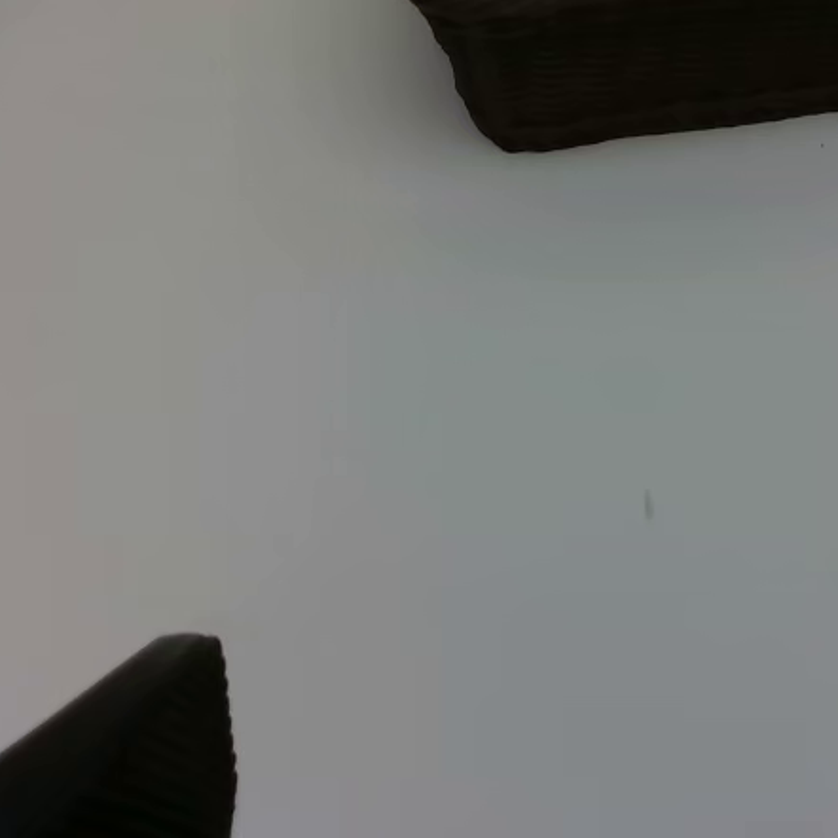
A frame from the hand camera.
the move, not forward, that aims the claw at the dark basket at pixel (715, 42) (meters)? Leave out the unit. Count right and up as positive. (0.059, 0.020)
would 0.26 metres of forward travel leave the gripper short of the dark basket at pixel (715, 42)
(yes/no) yes
